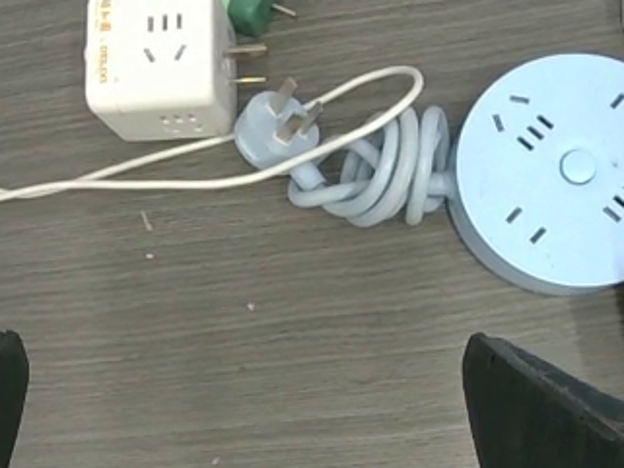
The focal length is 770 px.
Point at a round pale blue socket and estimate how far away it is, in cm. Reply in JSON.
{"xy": [576, 154], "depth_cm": 31.3}
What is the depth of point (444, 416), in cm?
33.5
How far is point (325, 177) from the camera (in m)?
0.362
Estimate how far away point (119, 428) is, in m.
0.358
